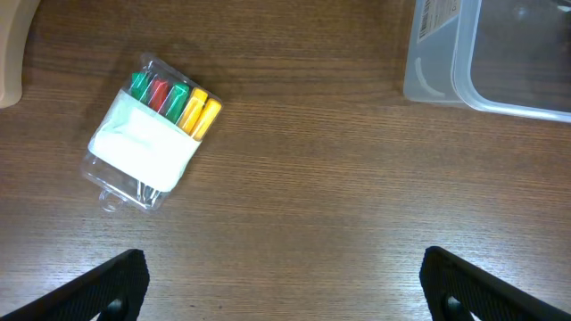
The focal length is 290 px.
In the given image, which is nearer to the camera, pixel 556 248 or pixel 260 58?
pixel 260 58

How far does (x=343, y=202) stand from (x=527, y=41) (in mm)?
204

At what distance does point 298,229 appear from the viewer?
0.259 metres

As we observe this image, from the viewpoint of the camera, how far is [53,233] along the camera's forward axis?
25.7cm

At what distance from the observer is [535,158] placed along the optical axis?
253 millimetres

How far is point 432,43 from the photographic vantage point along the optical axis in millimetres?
201

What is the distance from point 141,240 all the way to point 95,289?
0.687ft

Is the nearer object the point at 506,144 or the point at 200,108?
the point at 200,108

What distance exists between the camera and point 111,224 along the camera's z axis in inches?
10.08

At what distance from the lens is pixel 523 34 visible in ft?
0.782

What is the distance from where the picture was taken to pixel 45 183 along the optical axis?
250mm

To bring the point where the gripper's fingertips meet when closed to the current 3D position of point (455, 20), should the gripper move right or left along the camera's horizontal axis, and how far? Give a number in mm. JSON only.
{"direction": "right", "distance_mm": 95}

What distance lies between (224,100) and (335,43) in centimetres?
10.3

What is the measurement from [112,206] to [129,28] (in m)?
0.152

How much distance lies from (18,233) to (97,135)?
0.443ft

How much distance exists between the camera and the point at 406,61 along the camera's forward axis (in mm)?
241

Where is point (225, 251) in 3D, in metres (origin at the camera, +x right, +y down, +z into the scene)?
(-0.055, 0.082, 0.261)

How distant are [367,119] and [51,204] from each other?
11.26 inches

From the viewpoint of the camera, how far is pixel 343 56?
239mm

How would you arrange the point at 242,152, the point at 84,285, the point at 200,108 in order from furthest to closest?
the point at 242,152
the point at 200,108
the point at 84,285

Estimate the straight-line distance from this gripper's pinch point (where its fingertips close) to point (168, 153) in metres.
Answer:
0.160

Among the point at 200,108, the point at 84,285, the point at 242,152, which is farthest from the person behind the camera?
the point at 242,152

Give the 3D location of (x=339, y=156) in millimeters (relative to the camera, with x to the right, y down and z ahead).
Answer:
(46, -4, 250)

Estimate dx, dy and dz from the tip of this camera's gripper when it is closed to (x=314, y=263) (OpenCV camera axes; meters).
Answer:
(0.027, 0.059, 0.168)

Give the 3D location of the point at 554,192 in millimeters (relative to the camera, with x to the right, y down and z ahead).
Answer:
(240, 28, 257)

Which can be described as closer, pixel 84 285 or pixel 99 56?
pixel 84 285

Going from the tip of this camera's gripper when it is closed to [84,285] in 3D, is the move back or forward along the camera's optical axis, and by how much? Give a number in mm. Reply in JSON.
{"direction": "back", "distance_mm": 27}
